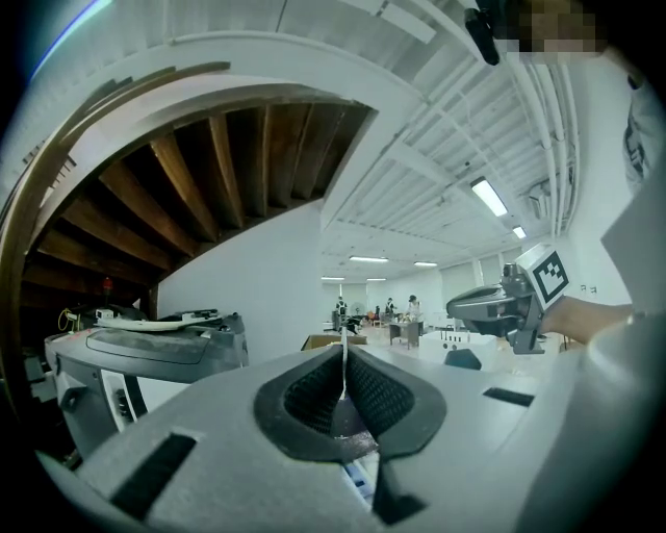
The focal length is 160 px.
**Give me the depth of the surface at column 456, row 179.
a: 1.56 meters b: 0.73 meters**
a

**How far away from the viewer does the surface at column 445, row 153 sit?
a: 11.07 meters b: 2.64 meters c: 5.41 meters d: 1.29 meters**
d

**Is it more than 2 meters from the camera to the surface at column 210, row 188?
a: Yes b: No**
b

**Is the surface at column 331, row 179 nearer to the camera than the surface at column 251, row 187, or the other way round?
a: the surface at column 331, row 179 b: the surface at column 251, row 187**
b

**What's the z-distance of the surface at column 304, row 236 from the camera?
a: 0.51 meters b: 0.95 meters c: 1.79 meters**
c

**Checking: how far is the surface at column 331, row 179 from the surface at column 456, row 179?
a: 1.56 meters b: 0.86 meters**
a

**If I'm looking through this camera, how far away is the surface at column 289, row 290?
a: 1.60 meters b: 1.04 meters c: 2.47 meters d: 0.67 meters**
a

